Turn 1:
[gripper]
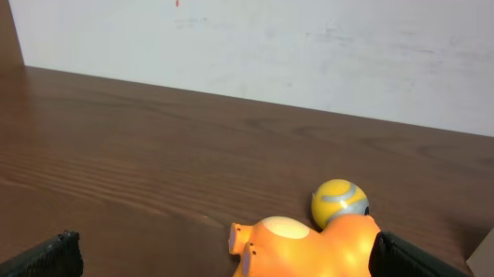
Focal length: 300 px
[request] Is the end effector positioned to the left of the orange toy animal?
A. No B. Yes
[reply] B
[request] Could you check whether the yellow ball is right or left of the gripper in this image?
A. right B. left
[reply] A
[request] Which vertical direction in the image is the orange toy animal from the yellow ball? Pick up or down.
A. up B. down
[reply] B
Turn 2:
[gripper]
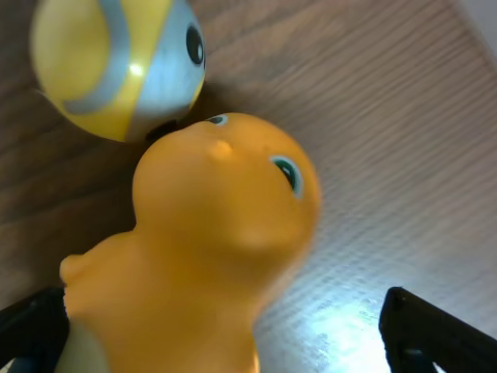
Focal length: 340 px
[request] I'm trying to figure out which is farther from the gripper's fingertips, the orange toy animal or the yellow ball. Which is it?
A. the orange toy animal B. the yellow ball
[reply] B
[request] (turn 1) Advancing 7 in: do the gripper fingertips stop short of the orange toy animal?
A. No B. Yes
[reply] A
